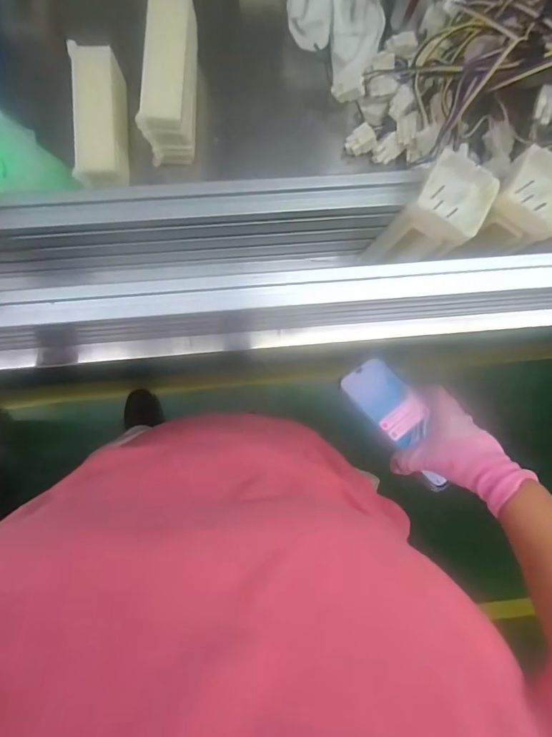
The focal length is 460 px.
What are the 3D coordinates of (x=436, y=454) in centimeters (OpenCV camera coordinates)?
(15.7, 8.4, 44.7)

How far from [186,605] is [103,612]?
35 mm

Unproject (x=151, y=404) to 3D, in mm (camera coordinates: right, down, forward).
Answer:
(-351, 102, 1293)

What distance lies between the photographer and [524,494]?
39.5cm

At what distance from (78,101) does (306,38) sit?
24.4cm

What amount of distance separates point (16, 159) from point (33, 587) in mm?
397

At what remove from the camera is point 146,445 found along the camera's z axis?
0.365m

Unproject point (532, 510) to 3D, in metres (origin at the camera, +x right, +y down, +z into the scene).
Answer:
(0.217, 0.120, 0.386)

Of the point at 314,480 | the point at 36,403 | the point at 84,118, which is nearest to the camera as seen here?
the point at 314,480

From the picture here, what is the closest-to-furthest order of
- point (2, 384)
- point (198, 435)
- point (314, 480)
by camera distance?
point (314, 480) < point (198, 435) < point (2, 384)

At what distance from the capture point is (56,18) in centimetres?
54.8

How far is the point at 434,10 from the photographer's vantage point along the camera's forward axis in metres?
0.494

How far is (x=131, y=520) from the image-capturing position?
9.79 inches

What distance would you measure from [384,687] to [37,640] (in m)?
0.140

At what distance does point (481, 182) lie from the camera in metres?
0.348

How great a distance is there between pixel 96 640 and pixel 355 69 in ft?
1.802

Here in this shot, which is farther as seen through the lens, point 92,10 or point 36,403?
point 36,403

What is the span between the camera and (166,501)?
0.277m

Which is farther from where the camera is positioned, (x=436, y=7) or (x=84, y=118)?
(x=436, y=7)

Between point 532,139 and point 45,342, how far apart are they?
60.2cm

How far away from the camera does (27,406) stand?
1408mm

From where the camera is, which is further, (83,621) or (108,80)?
(108,80)

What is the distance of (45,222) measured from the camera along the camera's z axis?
410mm
